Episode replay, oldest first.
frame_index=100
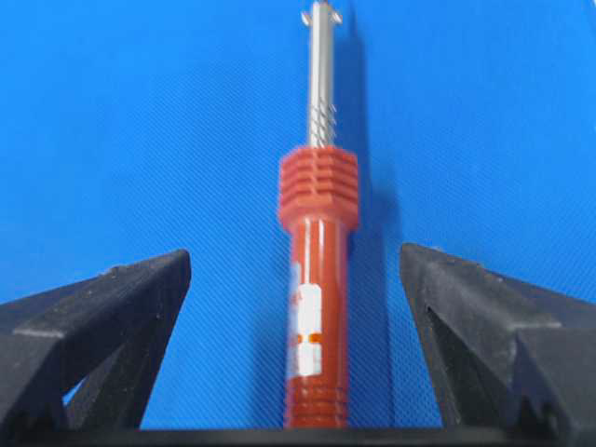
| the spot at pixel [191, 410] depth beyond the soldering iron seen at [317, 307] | 2.7 centimetres. |
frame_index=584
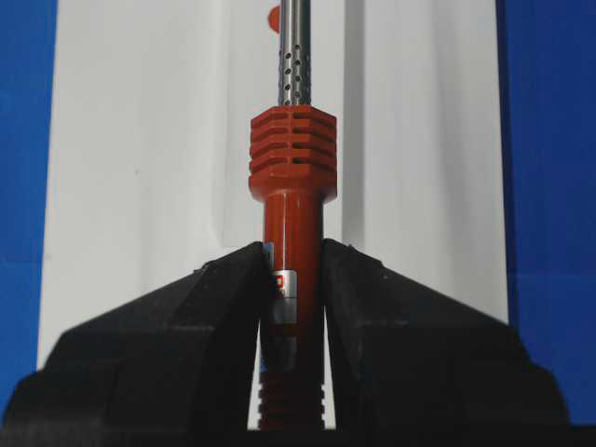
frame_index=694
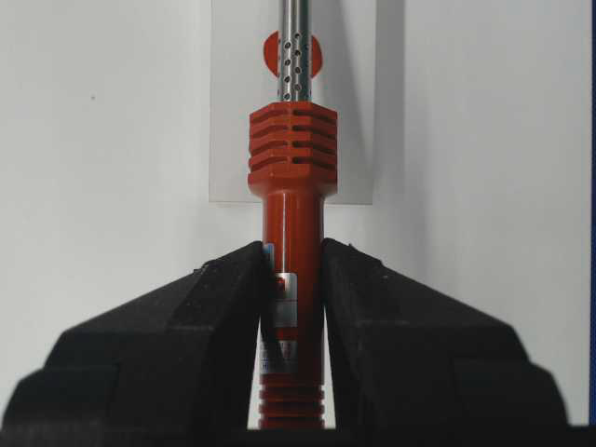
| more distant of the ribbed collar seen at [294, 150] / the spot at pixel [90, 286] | The spot at pixel [90, 286]. |
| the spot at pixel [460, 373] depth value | 7.6 centimetres. |
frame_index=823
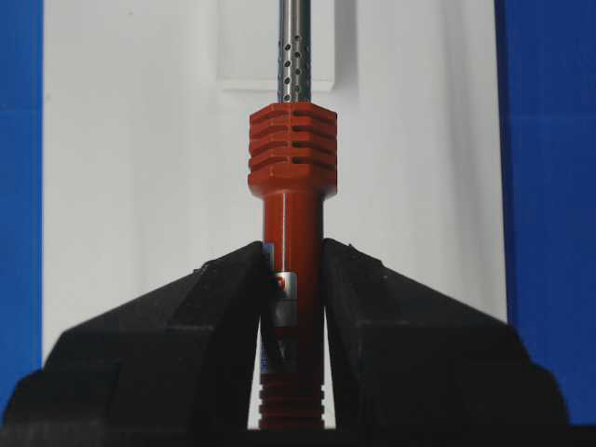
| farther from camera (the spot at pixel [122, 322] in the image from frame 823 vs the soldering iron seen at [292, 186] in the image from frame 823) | The soldering iron seen at [292, 186] in the image from frame 823. |
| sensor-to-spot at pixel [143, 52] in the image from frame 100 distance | 24.8 centimetres. |
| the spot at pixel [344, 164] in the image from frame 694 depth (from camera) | 20.4 centimetres. |
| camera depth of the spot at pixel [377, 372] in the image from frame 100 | 15.9 centimetres. |
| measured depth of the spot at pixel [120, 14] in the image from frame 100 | 26.5 centimetres. |
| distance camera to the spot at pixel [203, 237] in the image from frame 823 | 29.0 centimetres. |
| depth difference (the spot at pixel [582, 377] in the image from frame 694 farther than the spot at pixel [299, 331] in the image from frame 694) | 7.5 centimetres. |
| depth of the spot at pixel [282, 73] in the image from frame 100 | 22.3 centimetres. |
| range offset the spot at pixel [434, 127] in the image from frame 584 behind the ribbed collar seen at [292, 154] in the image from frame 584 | 15.2 centimetres. |
